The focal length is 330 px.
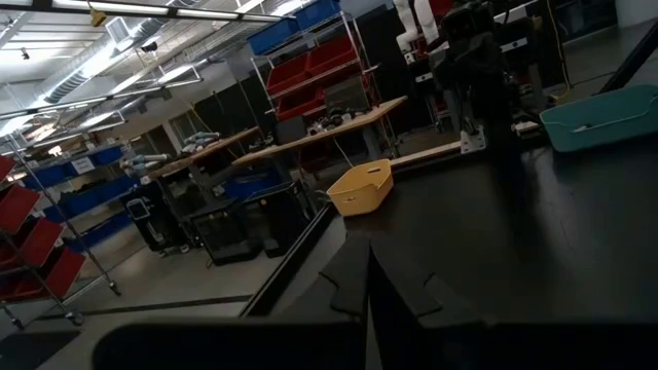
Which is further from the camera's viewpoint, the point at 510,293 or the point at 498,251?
the point at 498,251

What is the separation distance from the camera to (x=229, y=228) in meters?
3.018

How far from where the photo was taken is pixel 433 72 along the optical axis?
52.0 cm

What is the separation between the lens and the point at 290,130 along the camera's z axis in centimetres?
324.5

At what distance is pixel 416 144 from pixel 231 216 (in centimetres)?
209.5

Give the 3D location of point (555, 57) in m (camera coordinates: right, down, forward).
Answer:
(2.430, -1.419, 3.566)

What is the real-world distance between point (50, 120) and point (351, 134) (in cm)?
414.5

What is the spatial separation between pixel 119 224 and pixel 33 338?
1505 mm

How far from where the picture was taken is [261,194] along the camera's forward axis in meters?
2.786

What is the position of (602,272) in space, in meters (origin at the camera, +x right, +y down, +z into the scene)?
(0.253, 0.079, 0.306)

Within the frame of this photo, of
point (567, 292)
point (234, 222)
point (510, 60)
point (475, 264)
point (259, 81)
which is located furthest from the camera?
point (259, 81)

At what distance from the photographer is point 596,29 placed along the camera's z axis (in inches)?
166.21

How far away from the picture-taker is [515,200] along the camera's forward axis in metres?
0.480

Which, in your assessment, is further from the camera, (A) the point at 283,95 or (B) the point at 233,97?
(B) the point at 233,97

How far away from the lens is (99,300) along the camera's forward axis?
11.526ft

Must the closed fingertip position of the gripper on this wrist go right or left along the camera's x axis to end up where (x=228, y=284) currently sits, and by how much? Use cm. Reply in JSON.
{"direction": "left", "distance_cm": 84.0}

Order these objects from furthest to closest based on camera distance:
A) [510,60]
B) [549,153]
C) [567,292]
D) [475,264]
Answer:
[549,153], [510,60], [475,264], [567,292]

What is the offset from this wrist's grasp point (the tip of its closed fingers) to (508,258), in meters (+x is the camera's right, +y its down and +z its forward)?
(0.190, 0.061, 0.265)

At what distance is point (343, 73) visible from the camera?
12.201ft

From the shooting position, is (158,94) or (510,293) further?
(158,94)

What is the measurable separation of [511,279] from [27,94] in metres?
5.893

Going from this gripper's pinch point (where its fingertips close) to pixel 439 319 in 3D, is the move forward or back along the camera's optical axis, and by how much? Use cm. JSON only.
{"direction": "back", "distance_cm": 5.4}

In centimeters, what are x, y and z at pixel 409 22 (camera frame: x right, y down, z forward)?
(61.5, -130.2, 259.6)

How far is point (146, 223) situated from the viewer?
4.017m

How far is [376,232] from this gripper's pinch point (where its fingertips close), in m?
0.458

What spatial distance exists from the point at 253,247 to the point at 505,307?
2.876 m

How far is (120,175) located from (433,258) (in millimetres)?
4624
